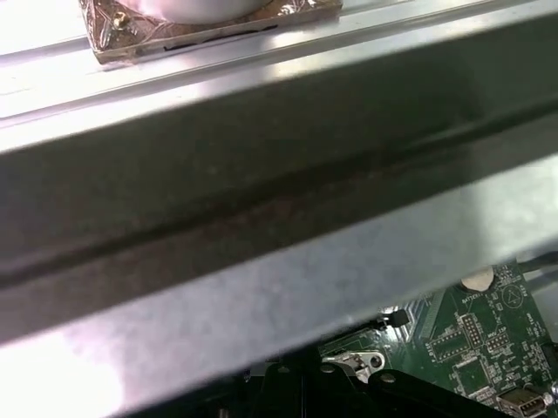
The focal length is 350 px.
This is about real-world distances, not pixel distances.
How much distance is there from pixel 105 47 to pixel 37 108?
53 mm

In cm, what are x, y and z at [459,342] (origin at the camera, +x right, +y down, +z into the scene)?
(9.5, 6.8, 17.9)

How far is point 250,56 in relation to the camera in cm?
21.6

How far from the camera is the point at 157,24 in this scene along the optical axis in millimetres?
207

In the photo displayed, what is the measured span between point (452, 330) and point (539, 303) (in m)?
0.068

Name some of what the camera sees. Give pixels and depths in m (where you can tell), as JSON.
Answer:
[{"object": "computer case", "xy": [288, 262]}, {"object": "dark channel", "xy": [262, 174]}, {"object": "green circuit board", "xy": [488, 349], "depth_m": 0.180}]

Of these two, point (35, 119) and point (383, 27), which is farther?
point (383, 27)

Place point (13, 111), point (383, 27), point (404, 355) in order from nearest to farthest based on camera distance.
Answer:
1. point (404, 355)
2. point (13, 111)
3. point (383, 27)

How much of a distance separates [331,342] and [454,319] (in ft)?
0.229

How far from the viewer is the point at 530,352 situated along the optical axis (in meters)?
0.182

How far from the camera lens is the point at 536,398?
16.4 cm

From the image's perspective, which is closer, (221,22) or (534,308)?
(534,308)

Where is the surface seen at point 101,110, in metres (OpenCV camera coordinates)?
(-0.104, -0.060, 0.200)

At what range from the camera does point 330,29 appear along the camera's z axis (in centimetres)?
22.5

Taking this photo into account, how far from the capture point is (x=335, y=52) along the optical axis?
0.223 meters

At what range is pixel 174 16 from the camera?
8.03 inches

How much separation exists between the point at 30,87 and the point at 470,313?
279 millimetres

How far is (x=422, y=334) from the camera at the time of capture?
17.7 cm
